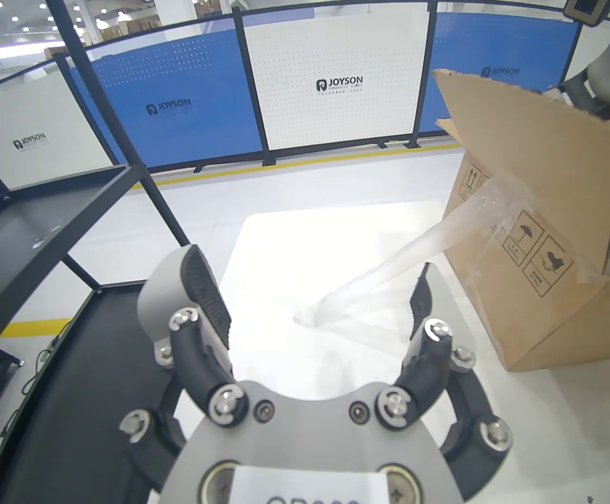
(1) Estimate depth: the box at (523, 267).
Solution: In camera coordinates, the box at (523, 267) has a depth of 212 mm.
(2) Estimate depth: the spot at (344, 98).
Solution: In camera coordinates, the spot at (344, 98) has a depth of 1963 mm.
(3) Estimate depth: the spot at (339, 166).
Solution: In camera coordinates, the spot at (339, 166) has a depth of 2041 mm.
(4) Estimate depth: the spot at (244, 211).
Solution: In camera coordinates, the spot at (244, 211) has a depth of 1680 mm.
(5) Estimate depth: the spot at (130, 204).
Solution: In camera coordinates, the spot at (130, 204) has a depth of 1922 mm.
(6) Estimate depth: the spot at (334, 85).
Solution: In camera coordinates, the spot at (334, 85) has a depth of 1893 mm.
